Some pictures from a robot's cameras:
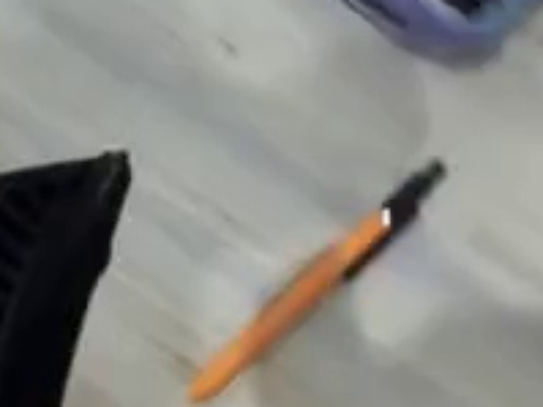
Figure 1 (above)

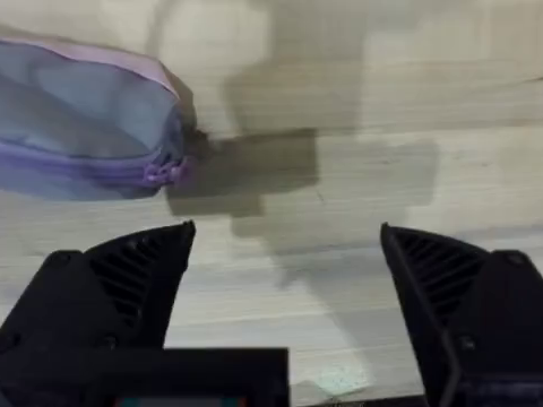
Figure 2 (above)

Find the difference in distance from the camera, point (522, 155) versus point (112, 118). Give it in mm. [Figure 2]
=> 85
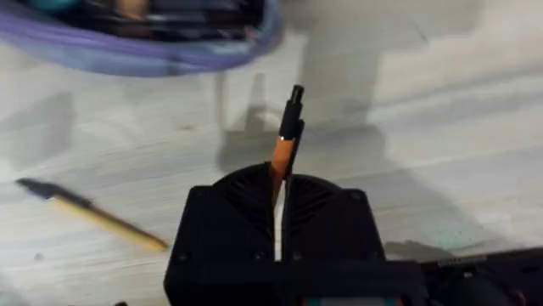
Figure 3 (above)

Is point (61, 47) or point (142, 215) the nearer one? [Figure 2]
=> point (61, 47)
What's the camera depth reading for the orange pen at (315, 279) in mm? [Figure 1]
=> 432
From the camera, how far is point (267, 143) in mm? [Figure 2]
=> 279
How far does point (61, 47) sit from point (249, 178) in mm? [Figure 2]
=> 137
